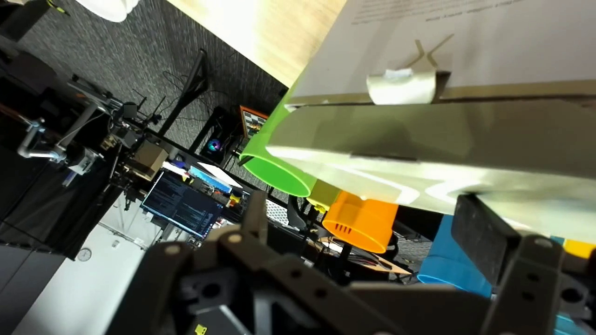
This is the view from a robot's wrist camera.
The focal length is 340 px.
1. Please tell me the depth of the spot at (59,289) as seen from the camera.
A: 562 centimeters
B: 274 centimeters
C: 133 centimeters
D: 1153 centimeters
A
2. So how far away from us is the white box @ (502,70) in this picture?
A: 51 centimeters
B: 26 centimeters
C: 13 centimeters
C
3. I'd like the distance from the camera to the spot at (111,190).
A: 196 centimeters
B: 309 centimeters
C: 488 centimeters
C
4. Need depth of the spot at (205,96) from the camera.
A: 296 centimeters
B: 536 centimeters
C: 164 centimeters
D: 967 centimeters
A
5. Distance of the spot at (510,110) from the lens?
A: 21 centimeters
B: 8 centimeters
C: 13 centimeters
D: 35 centimeters
C
6. distance from camera to the spot at (373,70)?
A: 8 centimeters
B: 12 centimeters
C: 27 centimeters
D: 18 centimeters
D
7. Depth to the spot at (255,117), please.
A: 92 centimeters
B: 184 centimeters
B
8. Compute the norm of the vector from the white box @ (502,70) to the spot at (205,96).
A: 302 centimeters
B: 999 centimeters
C: 1816 centimeters
D: 550 centimeters
A
